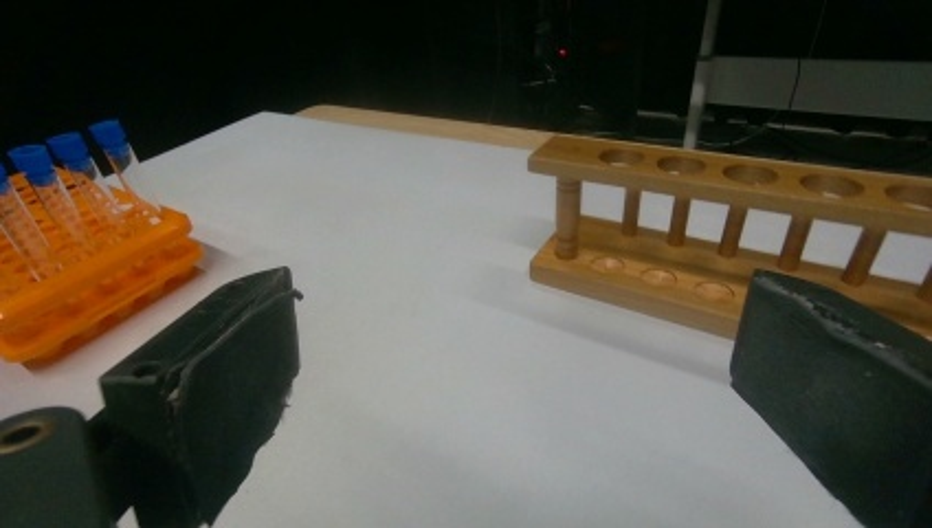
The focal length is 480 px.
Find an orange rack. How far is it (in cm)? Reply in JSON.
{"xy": [60, 311], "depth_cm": 28.6}
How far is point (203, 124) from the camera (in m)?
1.210
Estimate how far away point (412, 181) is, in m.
0.447
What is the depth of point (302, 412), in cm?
24.3
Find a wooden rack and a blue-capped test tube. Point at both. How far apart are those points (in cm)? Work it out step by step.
Wooden rack: at (673, 276), depth: about 27.4 cm
Blue-capped test tube: at (29, 157), depth: about 25.9 cm
Offset in the image plane: about 36.3 cm
Depth offset = 27.4 - 25.9 = 1.5 cm
Distance = sqrt(offset in the image plane^2 + depth offset^2) = sqrt(36.3^2 + 1.5^2) = 36.3 cm
